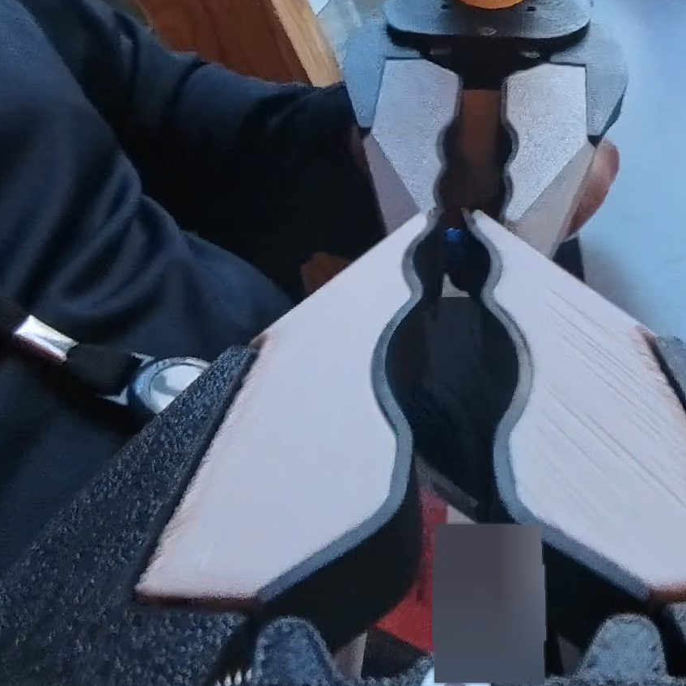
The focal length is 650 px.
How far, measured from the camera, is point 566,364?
0.088 meters

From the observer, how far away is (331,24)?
14.064 ft

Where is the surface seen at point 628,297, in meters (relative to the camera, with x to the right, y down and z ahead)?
(0.110, -0.017, 0.231)

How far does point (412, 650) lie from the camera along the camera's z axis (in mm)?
193

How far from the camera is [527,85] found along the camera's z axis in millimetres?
191

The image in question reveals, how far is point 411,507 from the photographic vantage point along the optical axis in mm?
76

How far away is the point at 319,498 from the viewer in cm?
7.6

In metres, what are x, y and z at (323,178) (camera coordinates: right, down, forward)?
(-0.007, -0.092, 0.358)

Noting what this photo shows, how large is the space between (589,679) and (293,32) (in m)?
1.003

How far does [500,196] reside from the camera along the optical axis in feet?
0.705

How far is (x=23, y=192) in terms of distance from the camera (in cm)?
22.8

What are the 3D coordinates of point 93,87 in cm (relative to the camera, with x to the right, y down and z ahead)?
(-12.3, -13.4, 35.6)

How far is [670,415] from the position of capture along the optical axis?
7.9 cm
